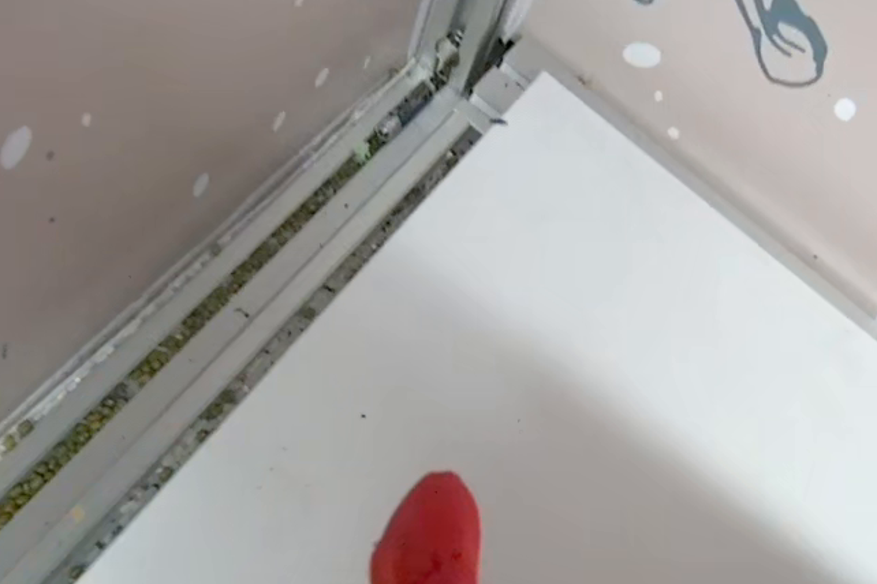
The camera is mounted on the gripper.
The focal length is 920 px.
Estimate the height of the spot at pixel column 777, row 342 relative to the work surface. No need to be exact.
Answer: around 0 centimeters
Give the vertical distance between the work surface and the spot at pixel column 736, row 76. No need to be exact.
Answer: around 3 centimeters
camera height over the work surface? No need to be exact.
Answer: around 31 centimeters
